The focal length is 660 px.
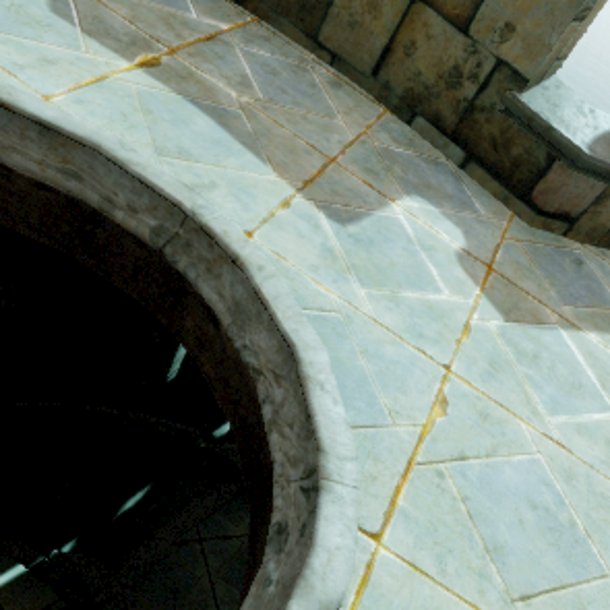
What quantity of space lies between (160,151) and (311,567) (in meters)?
2.42

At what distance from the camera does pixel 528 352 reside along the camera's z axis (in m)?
3.88

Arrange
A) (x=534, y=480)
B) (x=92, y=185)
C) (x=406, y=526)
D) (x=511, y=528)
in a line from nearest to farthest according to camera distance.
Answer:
(x=406, y=526)
(x=511, y=528)
(x=534, y=480)
(x=92, y=185)

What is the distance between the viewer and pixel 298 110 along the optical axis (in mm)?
4804

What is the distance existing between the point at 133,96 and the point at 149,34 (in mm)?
844

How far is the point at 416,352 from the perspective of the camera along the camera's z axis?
3408 mm

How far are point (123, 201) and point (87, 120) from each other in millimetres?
500

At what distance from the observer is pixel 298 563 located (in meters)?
2.26

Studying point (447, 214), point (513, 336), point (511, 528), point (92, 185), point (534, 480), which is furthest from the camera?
point (447, 214)

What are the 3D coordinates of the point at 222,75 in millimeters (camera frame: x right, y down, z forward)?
(-544, -1442, 4666)

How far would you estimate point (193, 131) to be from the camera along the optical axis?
13.1 ft

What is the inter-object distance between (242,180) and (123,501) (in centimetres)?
495

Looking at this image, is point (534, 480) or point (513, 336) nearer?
point (534, 480)

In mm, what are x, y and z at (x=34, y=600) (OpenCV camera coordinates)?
(-2561, 2788, 5807)

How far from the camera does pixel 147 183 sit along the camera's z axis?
3.37 meters

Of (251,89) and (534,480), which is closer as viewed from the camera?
(534,480)

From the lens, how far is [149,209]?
11.2 ft

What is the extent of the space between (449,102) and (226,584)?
16.7ft

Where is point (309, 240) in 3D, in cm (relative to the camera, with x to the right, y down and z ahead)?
(2, -32, 371)

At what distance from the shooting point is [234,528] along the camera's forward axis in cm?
729

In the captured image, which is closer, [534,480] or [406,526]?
[406,526]

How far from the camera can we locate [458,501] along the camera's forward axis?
9.05 feet

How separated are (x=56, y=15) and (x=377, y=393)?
118 inches
